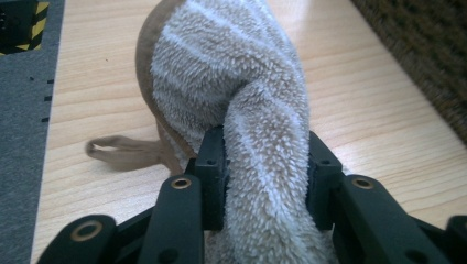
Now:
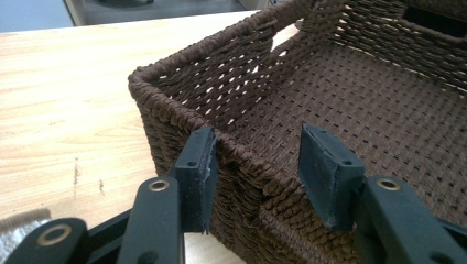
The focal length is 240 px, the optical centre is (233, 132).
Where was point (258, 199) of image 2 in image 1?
out of view
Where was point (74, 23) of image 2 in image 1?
out of view
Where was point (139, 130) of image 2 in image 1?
out of view
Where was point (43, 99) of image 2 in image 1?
out of view
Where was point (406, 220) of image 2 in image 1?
on the gripper
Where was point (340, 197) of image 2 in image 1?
on the gripper
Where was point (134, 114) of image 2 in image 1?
out of view
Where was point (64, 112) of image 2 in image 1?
out of view
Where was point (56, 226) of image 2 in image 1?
on the gripper
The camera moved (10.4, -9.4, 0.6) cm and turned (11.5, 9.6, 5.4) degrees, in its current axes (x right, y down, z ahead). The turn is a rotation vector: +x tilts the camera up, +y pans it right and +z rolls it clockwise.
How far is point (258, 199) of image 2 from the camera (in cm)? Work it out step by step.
In image 1: out of view, so can't triangulate
Depth by eye ~ 10.9 cm
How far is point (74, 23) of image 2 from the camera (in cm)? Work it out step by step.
In image 1: out of view, so can't triangulate
Depth by eye ~ 125.7 cm
